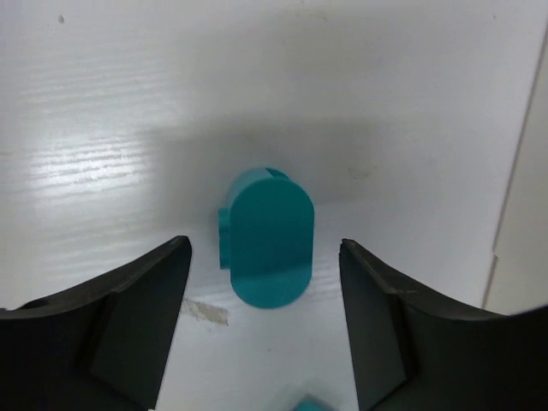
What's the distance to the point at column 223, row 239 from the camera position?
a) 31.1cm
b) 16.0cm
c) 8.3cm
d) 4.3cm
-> b)
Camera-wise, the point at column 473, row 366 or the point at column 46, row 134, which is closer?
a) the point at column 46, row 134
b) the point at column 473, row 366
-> b)
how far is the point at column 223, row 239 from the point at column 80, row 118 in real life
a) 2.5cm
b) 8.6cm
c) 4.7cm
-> b)
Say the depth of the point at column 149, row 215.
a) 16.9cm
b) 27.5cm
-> a)
